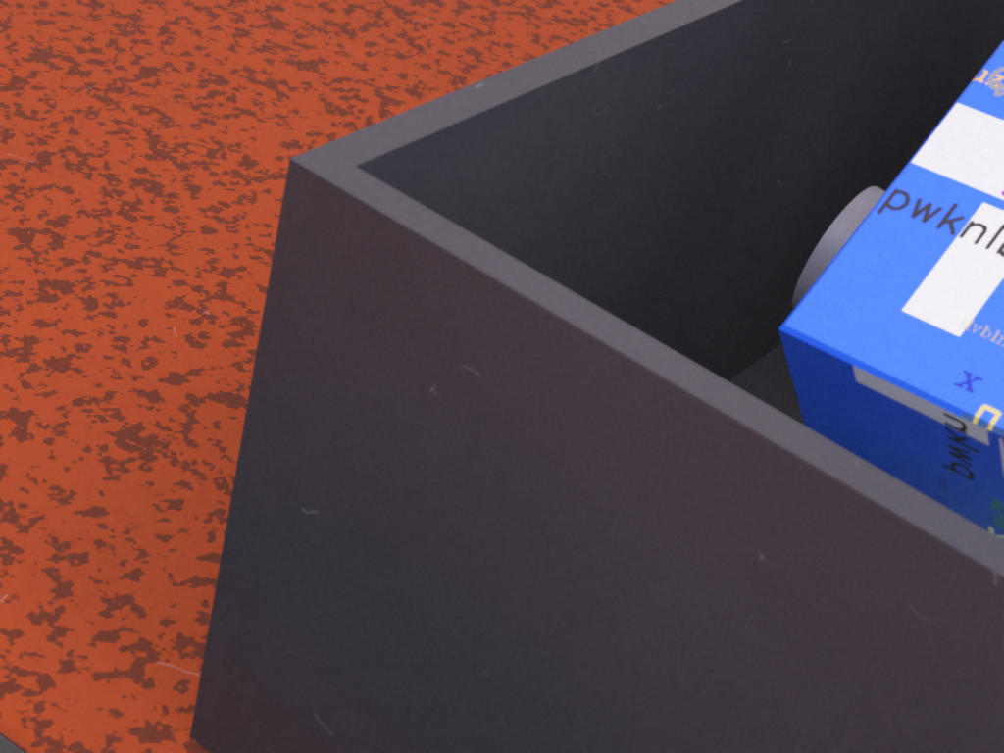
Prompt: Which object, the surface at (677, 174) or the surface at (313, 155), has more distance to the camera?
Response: the surface at (677, 174)

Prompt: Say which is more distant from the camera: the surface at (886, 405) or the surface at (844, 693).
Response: the surface at (886, 405)

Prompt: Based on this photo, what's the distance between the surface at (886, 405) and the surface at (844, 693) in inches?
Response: approx. 2.4 inches

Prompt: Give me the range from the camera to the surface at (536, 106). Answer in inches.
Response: approx. 12.5 inches

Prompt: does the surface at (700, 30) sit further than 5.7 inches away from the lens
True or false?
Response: true

